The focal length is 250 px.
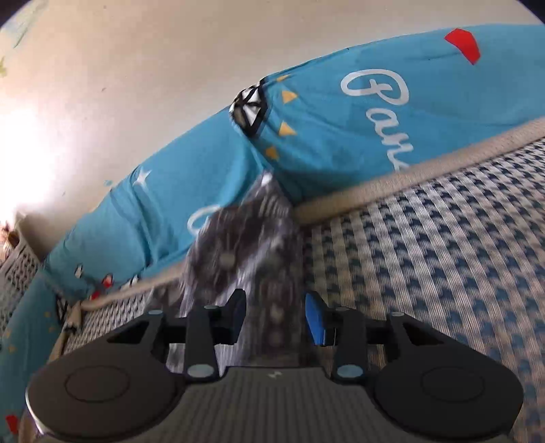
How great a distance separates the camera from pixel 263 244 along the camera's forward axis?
0.838 ft

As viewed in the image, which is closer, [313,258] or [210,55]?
[313,258]

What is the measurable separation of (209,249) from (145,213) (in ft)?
0.613

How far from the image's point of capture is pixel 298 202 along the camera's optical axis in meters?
0.316

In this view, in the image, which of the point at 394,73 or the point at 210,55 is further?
the point at 210,55

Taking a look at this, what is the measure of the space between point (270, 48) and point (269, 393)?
40.2 cm

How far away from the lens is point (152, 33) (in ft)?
0.911

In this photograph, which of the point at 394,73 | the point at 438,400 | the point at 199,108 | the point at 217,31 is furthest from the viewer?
the point at 199,108

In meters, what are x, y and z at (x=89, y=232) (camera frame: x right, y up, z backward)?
(-0.382, 0.008, -0.425)

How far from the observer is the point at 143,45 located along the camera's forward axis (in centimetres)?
28.9

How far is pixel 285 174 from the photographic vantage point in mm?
301

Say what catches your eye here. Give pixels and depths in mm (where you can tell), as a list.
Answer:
- woven basket [20,269]
- checked cover [443,255]: 187 mm
- beige wall [136,68]: 314 mm

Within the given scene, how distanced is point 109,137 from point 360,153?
44.4 cm

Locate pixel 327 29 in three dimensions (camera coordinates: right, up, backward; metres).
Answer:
(0.078, 0.303, -0.275)

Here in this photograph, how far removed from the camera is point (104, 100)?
0.344 meters

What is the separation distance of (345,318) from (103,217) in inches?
18.63

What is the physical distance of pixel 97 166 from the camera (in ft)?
1.401

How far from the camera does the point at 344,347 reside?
0.065 m
